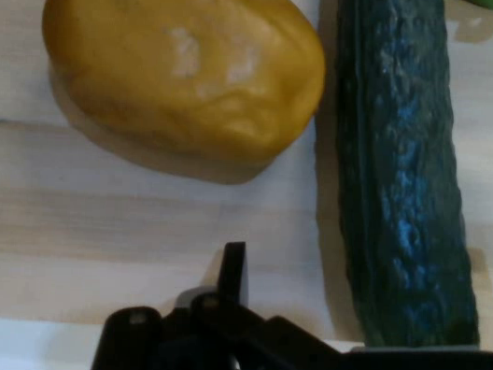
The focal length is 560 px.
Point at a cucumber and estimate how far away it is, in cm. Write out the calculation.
Pixel: (400, 196)
Edges: (337, 147), (451, 135)
Apparent span = √((451 - 337)² + (147 - 135)²) = 115 px
True span ≈ 3.6 cm
Distance = focal length · true span / apparent span = 560 · 3.6 / 115 = 17.5 cm
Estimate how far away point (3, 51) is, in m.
0.21
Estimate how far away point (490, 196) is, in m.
0.21
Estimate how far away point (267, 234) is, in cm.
20.4
